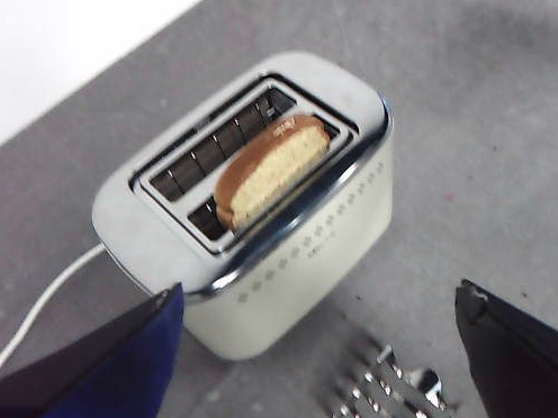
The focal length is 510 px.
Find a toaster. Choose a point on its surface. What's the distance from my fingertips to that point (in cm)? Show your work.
Where the fingertips would meet: pixel (320, 299), depth ≈ 13.3 cm
Toaster: pixel (251, 280), depth ≈ 38.4 cm
Ahead = object depth - fingertip depth = 38.4 - 13.3 = 25.1 cm
Right of the fingertips ≈ -5.2 cm
Down from the fingertips ≈ 3.7 cm
Straight-line distance = √(ahead² + right² + down²) = √(25.1² + (-5.2)² + 3.7²) = 25.9 cm
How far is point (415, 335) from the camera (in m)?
0.508
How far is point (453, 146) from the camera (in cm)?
62.8
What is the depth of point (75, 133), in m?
0.711
